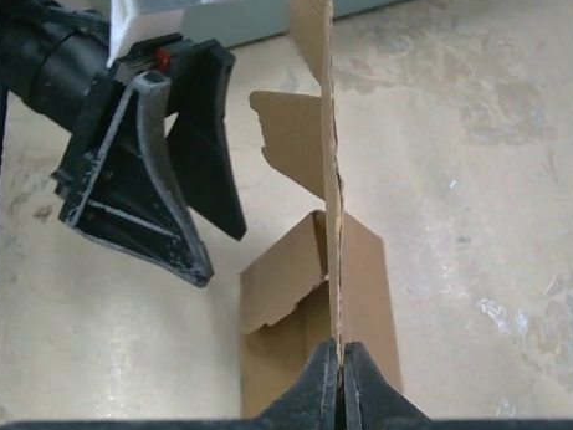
1. Please tell me the depth of the spot at pixel 338,13 as seen from the camera.
54.3 cm
2. From the camera's viewpoint, is the spot at pixel 110,323 closer in than the spot at pixel 286,34? Return a boolean.
true
3. What's the depth of the spot at pixel 220,175 in this frame?
36.1 cm
4. Find the distance between the spot at pixel 56,233 and the spot at pixel 569,256.
41.1 cm
5. Give the depth of the spot at pixel 56,233 relative to the camera.
45.8 cm
6. For this photo, is the spot at pixel 398,146 or the spot at pixel 569,256 closer to the camera?
the spot at pixel 569,256
